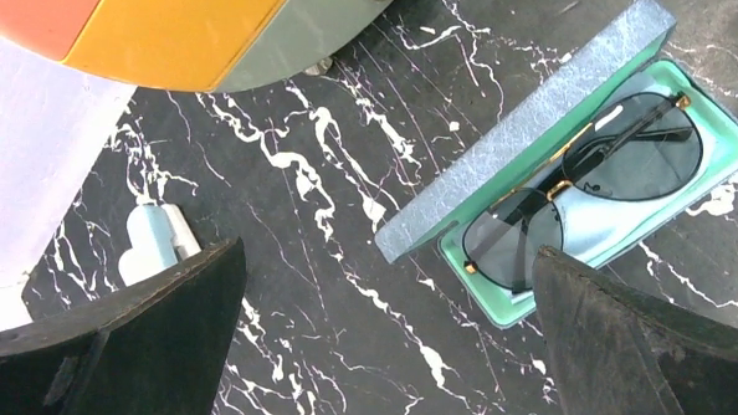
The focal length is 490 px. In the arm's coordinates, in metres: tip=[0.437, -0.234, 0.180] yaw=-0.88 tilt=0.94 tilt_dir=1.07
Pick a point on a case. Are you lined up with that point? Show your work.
Case: pixel (619, 65)
Where the gripper would land if lowered straight down: (503, 216)
Error right in the image ≈ 0.063 m
Error up in the image ≈ 0.066 m
Image right, in the arm's axes = (cos(yaw), sin(yaw)) = (cos(-0.88), sin(-0.88)) = (0.637, -0.771)
Image up, in the arm's axes = (-sin(yaw), cos(yaw)) = (0.771, 0.637)
Move = error right · image right + error up · image up = 0.063 · (0.637, -0.771) + 0.066 · (0.771, 0.637) = (0.091, -0.007) m
Target = tip + move = (0.437, -0.234) + (0.091, -0.007) = (0.528, -0.241) m
Length of the move = √(0.091² + (-0.007)²) = 0.091 m
Lined up (within 0.02 m)? 0.091 ≥ 0.02, so no
